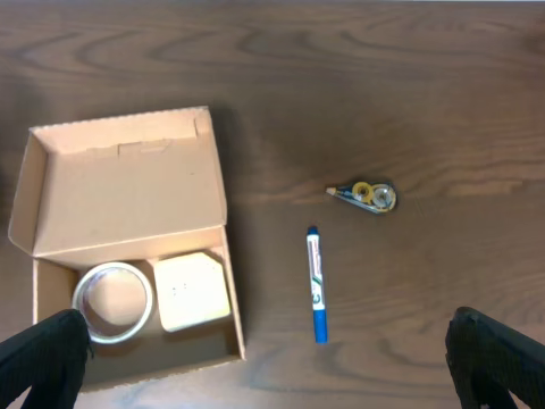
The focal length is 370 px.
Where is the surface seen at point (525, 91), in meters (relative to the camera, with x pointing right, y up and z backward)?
(0.404, 0.181, -0.592)

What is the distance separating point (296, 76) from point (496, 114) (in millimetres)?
315

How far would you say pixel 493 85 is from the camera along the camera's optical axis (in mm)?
589

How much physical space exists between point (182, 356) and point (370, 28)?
560 millimetres

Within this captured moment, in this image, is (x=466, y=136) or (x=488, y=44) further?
(x=488, y=44)

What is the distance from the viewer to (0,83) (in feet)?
1.68

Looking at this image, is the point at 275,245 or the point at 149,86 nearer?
the point at 275,245

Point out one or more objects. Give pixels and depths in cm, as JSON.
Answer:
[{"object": "small correction tape dispenser", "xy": [365, 197], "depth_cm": 50.0}]

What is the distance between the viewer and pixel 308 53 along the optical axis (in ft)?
1.88

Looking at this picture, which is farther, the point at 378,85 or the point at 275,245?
the point at 378,85

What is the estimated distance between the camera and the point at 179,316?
420 millimetres

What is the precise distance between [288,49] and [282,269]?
13.40 inches

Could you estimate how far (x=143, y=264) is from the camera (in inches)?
17.89

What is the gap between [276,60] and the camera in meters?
0.56

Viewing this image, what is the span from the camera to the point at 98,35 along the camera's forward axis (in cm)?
54.9

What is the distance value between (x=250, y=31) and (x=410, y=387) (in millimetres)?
549

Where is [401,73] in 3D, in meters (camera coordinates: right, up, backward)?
(0.202, 0.205, -0.579)

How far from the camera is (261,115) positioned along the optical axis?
1.757 feet
